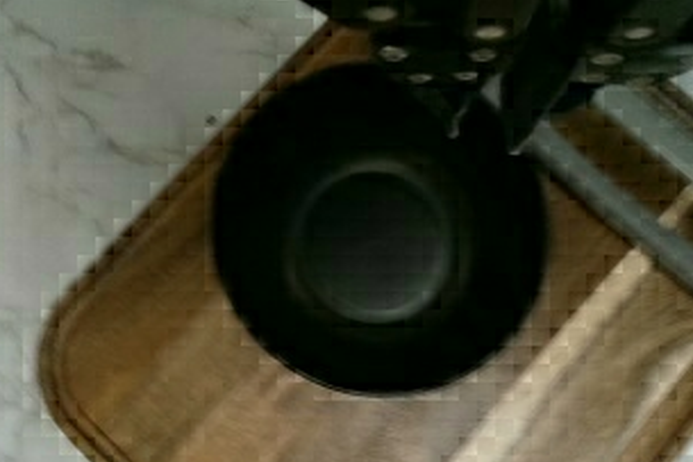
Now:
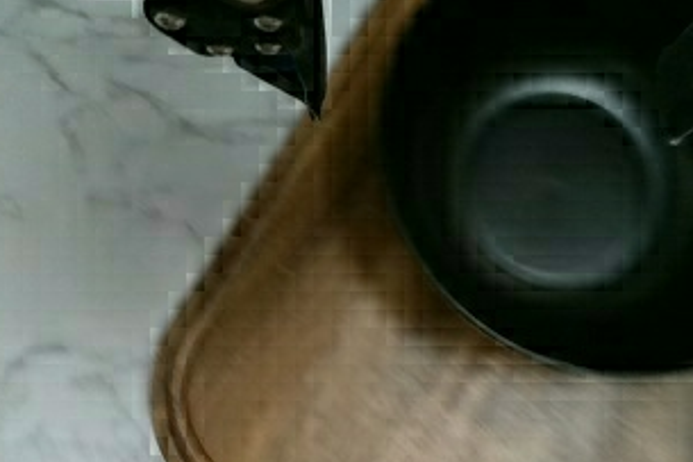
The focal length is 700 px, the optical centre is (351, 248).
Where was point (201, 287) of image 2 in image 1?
[92, 270]
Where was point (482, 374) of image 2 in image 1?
[289, 374]
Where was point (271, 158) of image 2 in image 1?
[171, 181]
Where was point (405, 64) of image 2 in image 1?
[252, 140]
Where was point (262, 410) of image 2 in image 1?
[120, 371]
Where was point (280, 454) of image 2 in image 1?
[126, 405]
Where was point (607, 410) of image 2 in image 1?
[375, 418]
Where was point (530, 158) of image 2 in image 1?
[360, 218]
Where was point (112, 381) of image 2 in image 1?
[18, 329]
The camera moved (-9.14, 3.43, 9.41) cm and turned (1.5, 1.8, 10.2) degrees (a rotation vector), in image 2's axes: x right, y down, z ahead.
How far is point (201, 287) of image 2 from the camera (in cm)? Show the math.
Same point in image 1: (92, 270)
Lens distortion: small
Corrected for the turn = (92, 270) rotated by (-1.5, -1.8, -10.2) degrees = (76, 337)
Parallax in x = 76 − 201 = -125 px
Pixels from centre = 76 − 351 = -275 px
Depth = (focal length × move right − pixels from centre × move ahead) ÷ parallax = (700 × (-9.14) − (-275) × 9.41) ÷ (-125) = (-6398 − (-2587.75)) ÷ (-125) = -3810.25 ÷ (-125) = 30.5 cm
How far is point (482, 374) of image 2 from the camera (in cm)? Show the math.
Same point in image 1: (289, 374)
Lens distortion: small
Corrected for the turn = (289, 374) rotated by (-1.5, -1.8, -10.2) degrees = (292, 404)
Parallax in x = 292 − 482 = -190 px
Pixels from centre = 292 − 351 = -59 px
Depth = (focal length × move right − pixels from centre × move ahead) ÷ parallax = (700 × (-9.14) − (-59) × 9.41) ÷ (-190) = (-6398 − (-555.19)) ÷ (-190) = -5842.81 ÷ (-190) = 30.8 cm
